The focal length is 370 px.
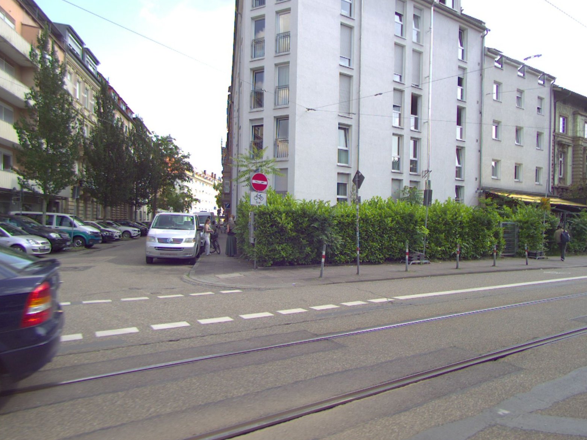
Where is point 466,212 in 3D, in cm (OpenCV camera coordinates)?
(804, -34, 1771)

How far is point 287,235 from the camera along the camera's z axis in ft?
40.2

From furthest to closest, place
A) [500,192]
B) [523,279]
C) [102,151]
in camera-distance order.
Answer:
1. [102,151]
2. [500,192]
3. [523,279]

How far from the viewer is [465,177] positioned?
89.7 ft

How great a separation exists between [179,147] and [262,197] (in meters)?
45.4

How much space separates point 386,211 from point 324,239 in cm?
339

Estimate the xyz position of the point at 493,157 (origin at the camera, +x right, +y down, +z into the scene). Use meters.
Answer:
(15.40, -4.63, 29.46)

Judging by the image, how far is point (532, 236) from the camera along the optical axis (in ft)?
67.7

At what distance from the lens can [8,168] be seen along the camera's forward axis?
22352 millimetres

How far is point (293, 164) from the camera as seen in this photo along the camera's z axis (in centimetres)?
1934

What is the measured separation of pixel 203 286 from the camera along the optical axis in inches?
335

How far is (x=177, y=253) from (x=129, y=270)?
1055cm

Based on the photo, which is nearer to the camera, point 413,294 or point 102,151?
point 413,294

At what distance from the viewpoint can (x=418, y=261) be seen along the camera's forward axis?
14649mm

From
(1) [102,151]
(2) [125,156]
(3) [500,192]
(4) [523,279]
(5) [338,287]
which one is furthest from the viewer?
(2) [125,156]

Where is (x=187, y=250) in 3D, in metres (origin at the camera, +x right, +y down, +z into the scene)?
(-3.92, 1.08, 13.53)

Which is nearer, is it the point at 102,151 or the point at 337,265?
the point at 337,265

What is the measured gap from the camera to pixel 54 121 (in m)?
19.3

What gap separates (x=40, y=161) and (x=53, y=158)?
31.0 inches

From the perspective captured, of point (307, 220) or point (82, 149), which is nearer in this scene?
point (307, 220)

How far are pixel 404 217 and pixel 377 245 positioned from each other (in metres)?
1.76

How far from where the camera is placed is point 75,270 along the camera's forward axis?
9.67ft

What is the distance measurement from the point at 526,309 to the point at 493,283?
3319 millimetres
